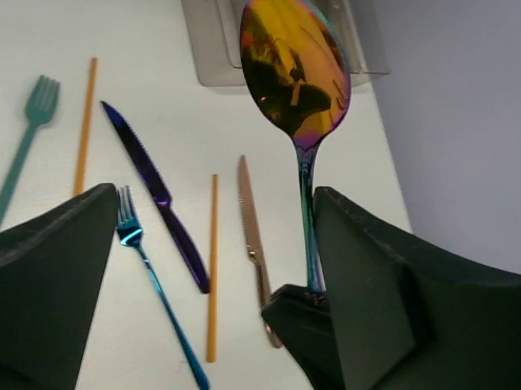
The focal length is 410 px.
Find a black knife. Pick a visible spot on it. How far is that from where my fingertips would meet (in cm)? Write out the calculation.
Where the fingertips would meet: pixel (214, 194), depth: about 14.9 cm
Black knife: pixel (157, 188), depth: about 40.3 cm
Forward = object depth - fingertip depth = 40.3 - 14.9 = 25.4 cm
Right of the fingertips: about -6.5 cm
Down from the fingertips: about 2.3 cm
Total distance = sqrt(forward^2 + right^2 + down^2) = sqrt(25.4^2 + (-6.5)^2 + 2.3^2) = 26.3 cm
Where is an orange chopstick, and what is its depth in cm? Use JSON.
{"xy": [94, 61], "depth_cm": 39.5}
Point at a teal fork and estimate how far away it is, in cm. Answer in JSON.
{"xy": [40, 108], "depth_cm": 34.4}
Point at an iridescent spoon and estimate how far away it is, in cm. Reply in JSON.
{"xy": [298, 80], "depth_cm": 12.5}
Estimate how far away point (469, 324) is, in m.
0.054
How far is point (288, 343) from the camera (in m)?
0.156
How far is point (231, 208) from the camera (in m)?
0.456
